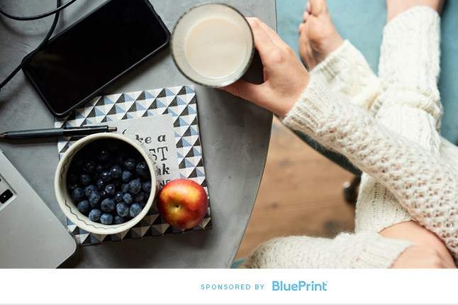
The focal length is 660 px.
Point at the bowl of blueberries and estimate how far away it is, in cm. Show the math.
Position in the image: (105, 183)
Edge pixels: (66, 215), (144, 151)
Span in pixels = √((144 − 66)² + (215 − 151)²) = 101 px
True span ≈ 11.6 cm
Distance from the camera = focal length × true span / span in pixels = 660 × 11.6 / 101 = 75.8 cm
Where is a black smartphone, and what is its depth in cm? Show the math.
Position in the image: (96, 51)
Edge pixels: (38, 92), (153, 10)
Span in pixels = √((153 − 38)² + (92 − 10)²) = 141 px
True span ≈ 17.1 cm
Distance from the camera = focal length × true span / span in pixels = 660 × 17.1 / 141 = 80.0 cm
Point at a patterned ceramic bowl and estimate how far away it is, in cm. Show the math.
Position in the image: (71, 205)
Edge pixels: (71, 220), (133, 140)
Span in pixels = √((133 − 71)² + (220 − 140)²) = 101 px
True span ≈ 11.3 cm
Distance from the camera = focal length × true span / span in pixels = 660 × 11.3 / 101 = 73.8 cm
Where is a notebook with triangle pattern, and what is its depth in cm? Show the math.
Position in the image: (182, 137)
Edge pixels: (142, 237), (148, 89)
Span in pixels = √((148 − 142)² + (237 − 89)²) = 148 px
True span ≈ 17.9 cm
Distance from the camera = focal length × true span / span in pixels = 660 × 17.9 / 148 = 79.8 cm
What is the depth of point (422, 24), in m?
1.005
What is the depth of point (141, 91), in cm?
80.9
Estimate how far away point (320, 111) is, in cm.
82.3
